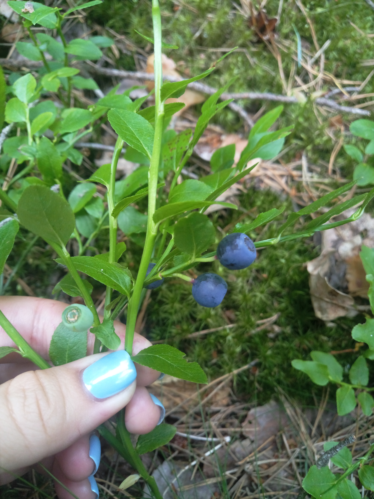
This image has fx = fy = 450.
Estimate the distance between the camera and the grey weathered twig at pixel (333, 451). (in inches) -> 5.3
Estimate the distance between the camera and the ripe blueberry at pixel (236, 251). (in inches) -> 4.2
Estimate the distance between the camera and the green stem at pixel (76, 280). (in inches) -> 4.8
Estimate the distance between the camera and pixel (172, 336). (in inches) -> 7.6
Estimate the distance between the camera and the green leaf at pixel (184, 207). (in inches) -> 3.8
Estimate the distance between the camera and pixel (106, 384). (in inches) -> 4.9
Camera distance of pixel (181, 331) in inches? -> 7.6
